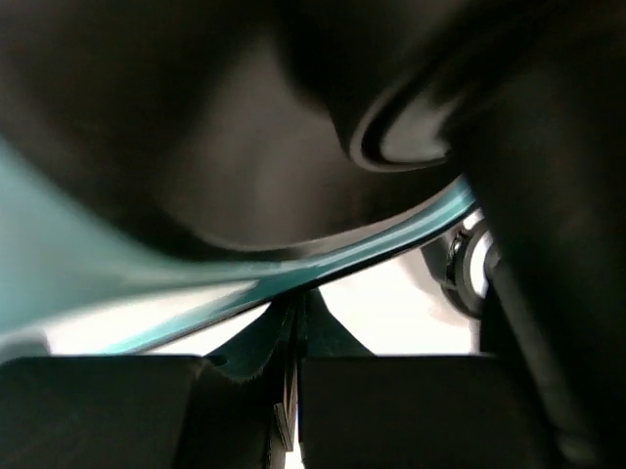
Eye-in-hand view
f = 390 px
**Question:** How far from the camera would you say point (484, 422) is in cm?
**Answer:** 3.0

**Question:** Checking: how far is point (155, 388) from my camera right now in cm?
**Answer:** 3.2

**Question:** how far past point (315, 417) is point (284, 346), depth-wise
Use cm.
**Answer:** 5.4

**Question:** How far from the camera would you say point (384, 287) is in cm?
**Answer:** 23.1

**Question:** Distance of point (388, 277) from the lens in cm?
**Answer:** 23.1

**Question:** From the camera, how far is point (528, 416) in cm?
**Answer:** 3.0

